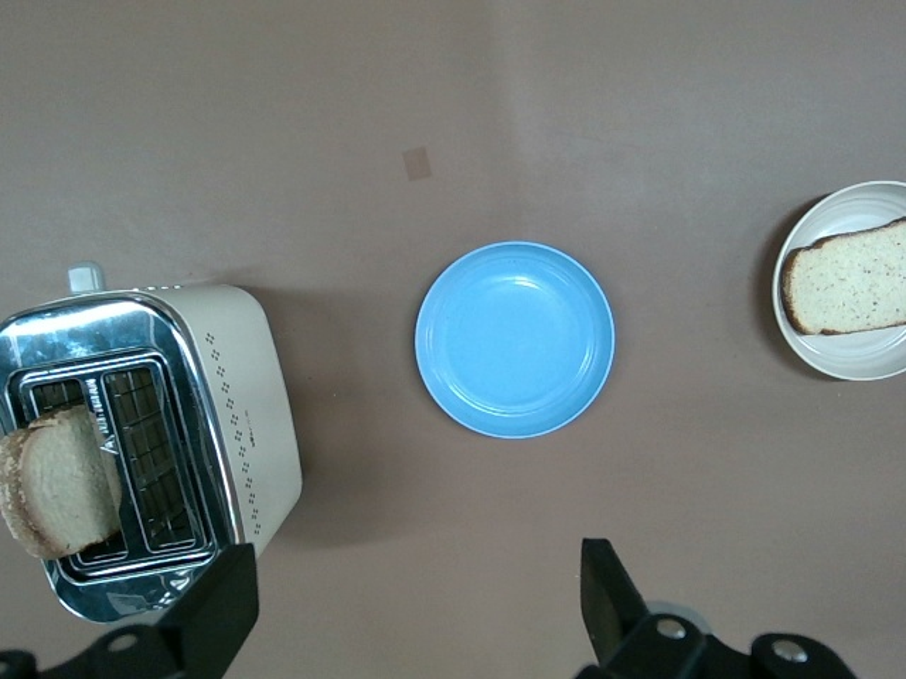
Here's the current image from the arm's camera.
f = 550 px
Prompt: Give me the range from the camera to the slice @ (61, 491). Report lengths in metres. Roughly is fine.
Response: About 0.38 m.

Prompt: sideways offset the toaster vs gripper
Report lengths in metres. Roughly is fine.
Response: Left 0.19 m.

Prompt: Operator question: is the slice @ (61, 491) on the right of the gripper? (yes/no)
Response: No.

Prompt: What horizontal-and-vertical displacement aligns the gripper with the blue plate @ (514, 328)? Report lengths in metres. Roughly is fine.
Response: Right 0.07 m, up 0.04 m.

Prompt: Robot, how far forward along the approach axis is the toaster from your fingertips? Report lengths in metres. Roughly is fine.
Response: About 0.23 m.

